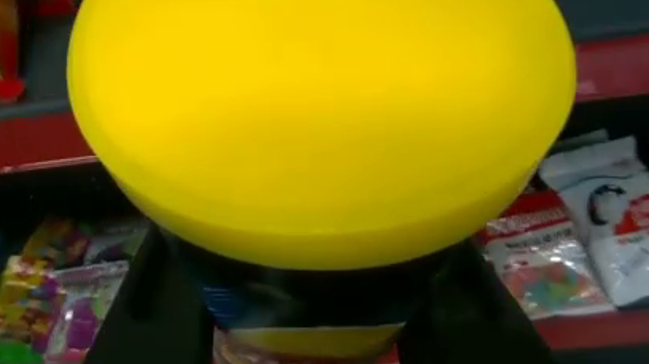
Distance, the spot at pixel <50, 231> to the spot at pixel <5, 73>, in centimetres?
The spot at pixel <5, 73> lies at a distance from the spot at pixel <50, 231> of about 49.4 centimetres.
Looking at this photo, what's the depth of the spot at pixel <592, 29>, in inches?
In this image, the depth of the spot at pixel <592, 29> is roughly 15.1 inches.
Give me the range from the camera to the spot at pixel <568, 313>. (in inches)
Seen from the camera, the spot at pixel <568, 313> lies at a depth of 26.8 inches.
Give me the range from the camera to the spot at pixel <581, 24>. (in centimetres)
The estimated depth of the spot at pixel <581, 24> from the camera is 38.7 centimetres.
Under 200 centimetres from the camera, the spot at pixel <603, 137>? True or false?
true
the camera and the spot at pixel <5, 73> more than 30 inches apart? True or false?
false
